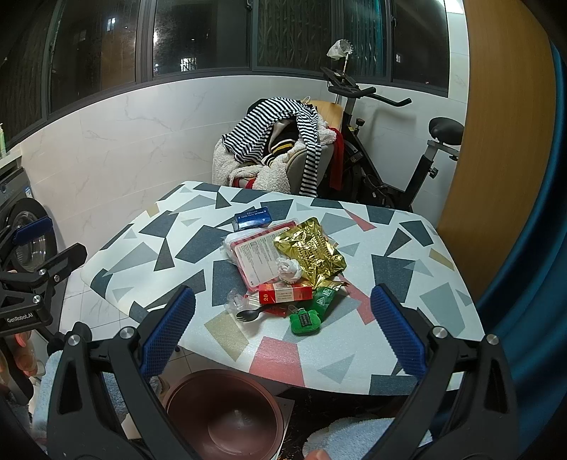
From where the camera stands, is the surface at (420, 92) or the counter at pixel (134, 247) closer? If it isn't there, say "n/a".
the counter at pixel (134, 247)
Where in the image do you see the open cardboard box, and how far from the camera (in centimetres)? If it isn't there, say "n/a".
n/a
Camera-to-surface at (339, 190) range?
approx. 120.8 cm
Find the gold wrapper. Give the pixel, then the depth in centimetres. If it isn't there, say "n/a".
(311, 249), 43.3 cm
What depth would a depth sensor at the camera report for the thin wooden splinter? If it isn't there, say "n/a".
n/a
